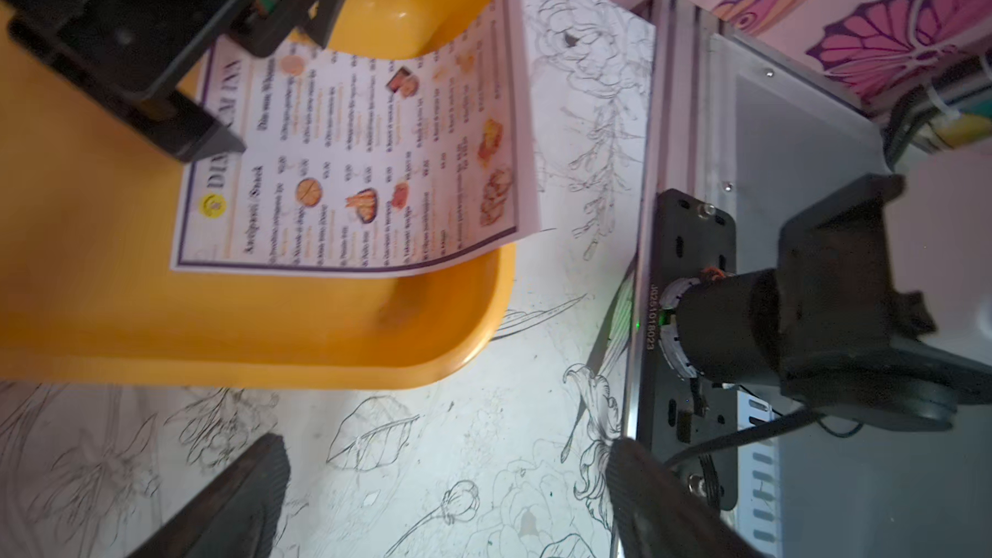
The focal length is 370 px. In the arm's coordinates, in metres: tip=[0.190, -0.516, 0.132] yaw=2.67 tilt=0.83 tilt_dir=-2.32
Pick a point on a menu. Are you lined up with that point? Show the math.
Menu: pixel (381, 179)
Spot straight below the gripper: (389, 417)
Gap right in the image ≈ -0.012 m
Gap up in the image ≈ 0.130 m
Image right, in the arm's axes = (cos(yaw), sin(yaw)) = (cos(2.67), sin(2.67)) = (-0.891, 0.454)
Image up, in the arm's axes = (-sin(yaw), cos(yaw)) = (-0.454, -0.891)
Move = gap right × image right + gap up × image up = -0.012 × (-0.891, 0.454) + 0.130 × (-0.454, -0.891) = (-0.048, -0.121) m
Goal = tip + move = (0.190, -0.516) + (-0.048, -0.121) = (0.142, -0.637) m
Length of the move = √((-0.048)² + (-0.121)²) = 0.130 m
Lined up (within 0.02 m)? 0.130 ≥ 0.02, so no
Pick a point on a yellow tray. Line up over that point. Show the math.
Yellow tray: pixel (64, 301)
Spot straight below the gripper: (389, 417)
Gap right in the image ≈ -0.154 m
Gap up in the image ≈ 0.051 m
Image right, in the arm's axes = (cos(yaw), sin(yaw)) = (cos(2.67), sin(2.67)) = (-0.891, 0.454)
Image up, in the arm's axes = (-sin(yaw), cos(yaw)) = (-0.454, -0.891)
Move = gap right × image right + gap up × image up = -0.154 × (-0.891, 0.454) + 0.051 × (-0.454, -0.891) = (0.114, -0.115) m
Goal = tip + move = (0.190, -0.516) + (0.114, -0.115) = (0.304, -0.631) m
Length of the move = √(0.114² + (-0.115)²) = 0.162 m
Already lined up (within 0.02 m)? 0.162 ≥ 0.02, so no
